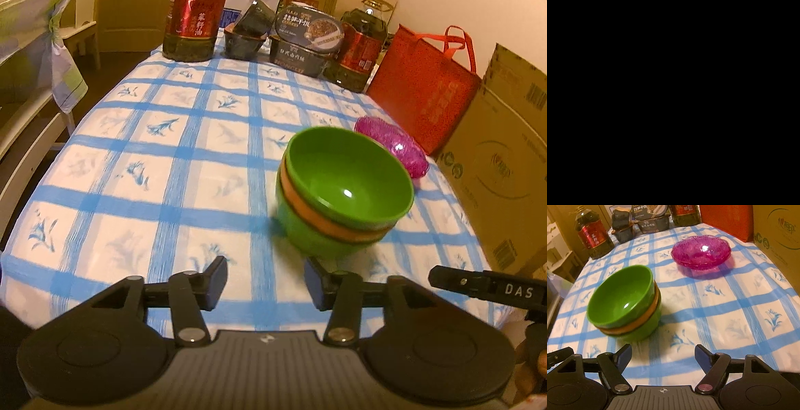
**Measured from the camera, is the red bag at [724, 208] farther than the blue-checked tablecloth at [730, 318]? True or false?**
true

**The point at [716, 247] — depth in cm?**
42.2

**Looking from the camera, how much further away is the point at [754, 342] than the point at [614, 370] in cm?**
17.3

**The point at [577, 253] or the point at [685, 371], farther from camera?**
point at [577, 253]

